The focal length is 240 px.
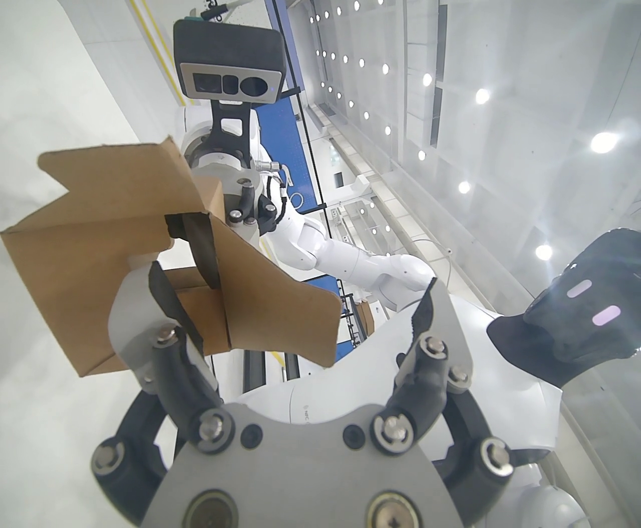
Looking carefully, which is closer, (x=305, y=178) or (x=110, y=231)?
(x=110, y=231)

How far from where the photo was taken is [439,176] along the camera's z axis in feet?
15.645

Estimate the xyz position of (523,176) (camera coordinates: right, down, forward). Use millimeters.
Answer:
(3204, -1357, 3338)

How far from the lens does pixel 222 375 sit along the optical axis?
1640 millimetres

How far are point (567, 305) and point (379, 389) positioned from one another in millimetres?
327

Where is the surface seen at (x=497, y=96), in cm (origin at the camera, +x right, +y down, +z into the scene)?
(277.5, -249.7, 323.0)

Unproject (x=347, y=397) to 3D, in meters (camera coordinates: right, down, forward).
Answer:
(0.079, 0.247, 0.453)

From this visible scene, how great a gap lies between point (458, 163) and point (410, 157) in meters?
1.308

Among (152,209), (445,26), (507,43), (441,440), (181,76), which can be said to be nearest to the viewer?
(152,209)

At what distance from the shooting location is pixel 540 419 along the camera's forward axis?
12.31 inches

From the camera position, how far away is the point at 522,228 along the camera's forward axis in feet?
11.836

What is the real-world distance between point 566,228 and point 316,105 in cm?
667.2

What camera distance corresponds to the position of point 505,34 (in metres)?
2.771

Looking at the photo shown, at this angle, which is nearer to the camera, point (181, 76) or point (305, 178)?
point (181, 76)

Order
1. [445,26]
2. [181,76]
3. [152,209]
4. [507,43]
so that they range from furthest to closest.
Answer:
1. [445,26]
2. [507,43]
3. [181,76]
4. [152,209]

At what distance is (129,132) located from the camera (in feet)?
1.549

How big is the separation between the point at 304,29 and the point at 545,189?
20.792ft

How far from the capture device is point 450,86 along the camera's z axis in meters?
3.822

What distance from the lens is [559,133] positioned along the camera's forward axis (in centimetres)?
272.8

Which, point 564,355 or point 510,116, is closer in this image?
point 564,355

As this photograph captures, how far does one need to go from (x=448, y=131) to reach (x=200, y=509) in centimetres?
553.7

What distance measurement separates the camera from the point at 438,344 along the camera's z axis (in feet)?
0.269

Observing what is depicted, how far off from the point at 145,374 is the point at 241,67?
16.7 centimetres
